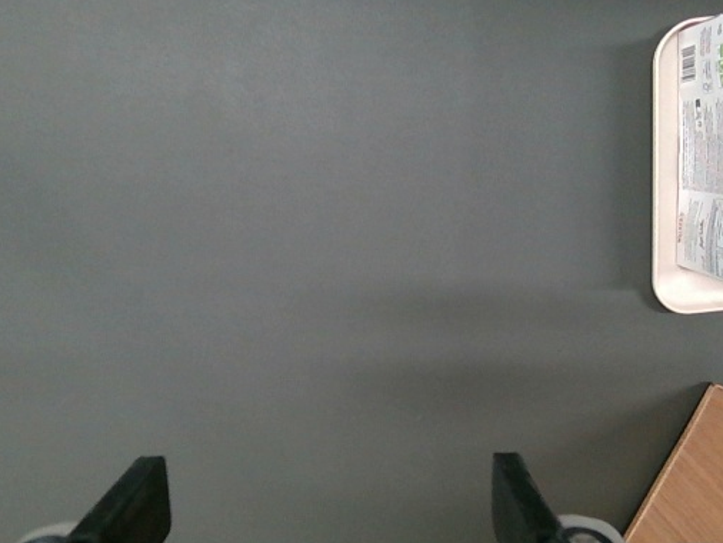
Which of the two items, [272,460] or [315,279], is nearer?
[315,279]

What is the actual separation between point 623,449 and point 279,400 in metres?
0.357

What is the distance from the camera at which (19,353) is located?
55.5cm

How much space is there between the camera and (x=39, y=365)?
0.557 meters

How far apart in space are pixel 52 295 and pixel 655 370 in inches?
23.66

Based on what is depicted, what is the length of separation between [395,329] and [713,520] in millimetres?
327

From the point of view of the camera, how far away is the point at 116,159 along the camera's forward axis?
0.517 meters

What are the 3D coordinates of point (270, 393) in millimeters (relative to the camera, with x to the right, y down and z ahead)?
(-91, 123, 558)

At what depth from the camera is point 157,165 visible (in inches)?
20.39

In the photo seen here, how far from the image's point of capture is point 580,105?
1.645ft

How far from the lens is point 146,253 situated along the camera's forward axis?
1.750ft

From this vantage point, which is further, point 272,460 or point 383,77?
point 272,460

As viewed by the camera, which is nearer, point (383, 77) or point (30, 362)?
point (383, 77)

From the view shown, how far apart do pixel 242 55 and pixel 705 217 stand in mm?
431

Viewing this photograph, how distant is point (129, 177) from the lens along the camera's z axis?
52.0 centimetres

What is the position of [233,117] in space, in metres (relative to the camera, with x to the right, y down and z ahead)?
(-0.117, -0.140, 0.509)

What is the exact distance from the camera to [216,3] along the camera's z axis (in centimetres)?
49.1
